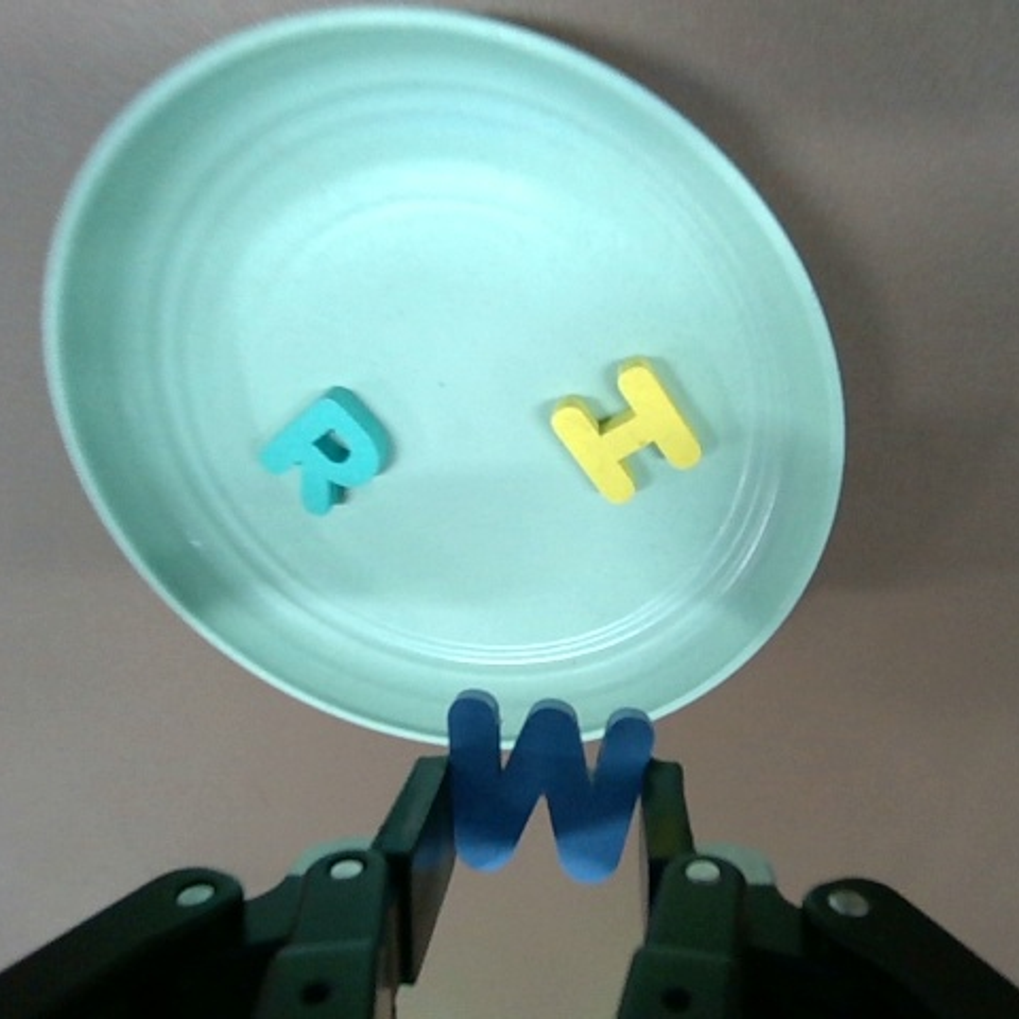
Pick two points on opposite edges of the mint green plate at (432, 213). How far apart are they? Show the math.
Actual span ≈ 19.2 cm
Opposite edges: (49, 375), (837, 375)
Span in pixels = 837 - 49 = 788 px
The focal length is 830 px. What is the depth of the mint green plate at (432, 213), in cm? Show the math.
Depth = focal length * actual span / span in pixels = 830 * 19.2 / 788 = 20.2 cm
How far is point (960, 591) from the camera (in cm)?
24.3
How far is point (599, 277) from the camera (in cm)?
19.9
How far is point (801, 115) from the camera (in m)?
0.18
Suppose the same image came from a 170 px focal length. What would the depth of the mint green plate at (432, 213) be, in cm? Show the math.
Depth = focal length * actual span / span in pixels = 170 * 19.2 / 788 = 4.1 cm
